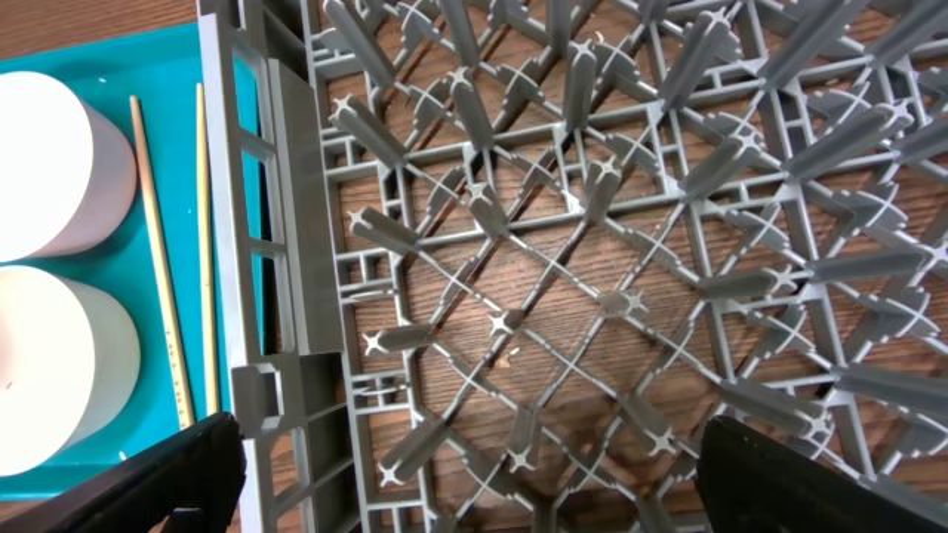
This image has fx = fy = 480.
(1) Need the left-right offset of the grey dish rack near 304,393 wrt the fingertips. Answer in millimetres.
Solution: 83 millimetres left
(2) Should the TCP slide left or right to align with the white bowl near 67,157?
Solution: left
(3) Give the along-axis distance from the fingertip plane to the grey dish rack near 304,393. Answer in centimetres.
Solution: 11.8 centimetres
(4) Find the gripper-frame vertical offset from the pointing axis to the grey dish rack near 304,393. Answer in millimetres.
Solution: 86 millimetres down
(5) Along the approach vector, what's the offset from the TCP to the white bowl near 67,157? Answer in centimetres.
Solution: 21.3 centimetres
